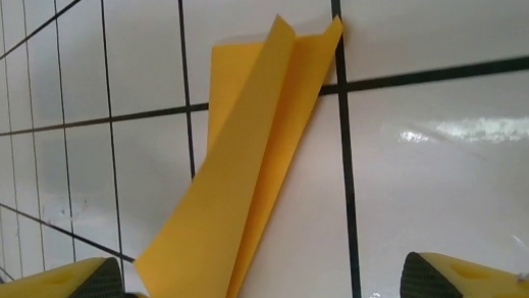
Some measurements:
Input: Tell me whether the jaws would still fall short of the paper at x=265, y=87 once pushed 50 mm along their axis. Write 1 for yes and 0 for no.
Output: 1
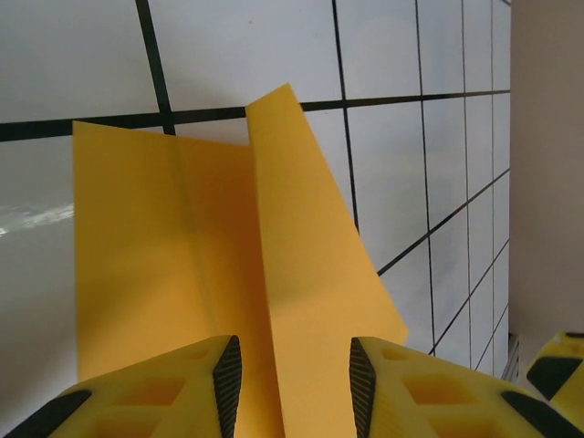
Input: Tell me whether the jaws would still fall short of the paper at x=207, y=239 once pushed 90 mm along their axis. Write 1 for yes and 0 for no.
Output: 0
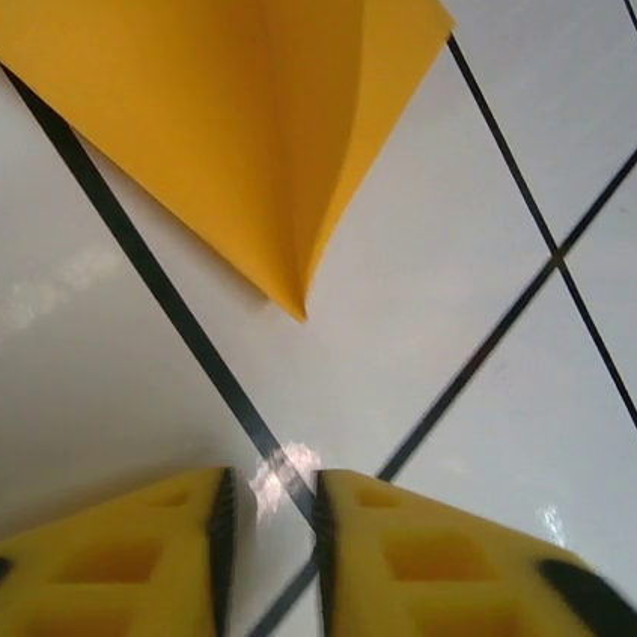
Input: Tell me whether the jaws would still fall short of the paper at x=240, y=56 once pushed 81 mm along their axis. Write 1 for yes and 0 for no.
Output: 0
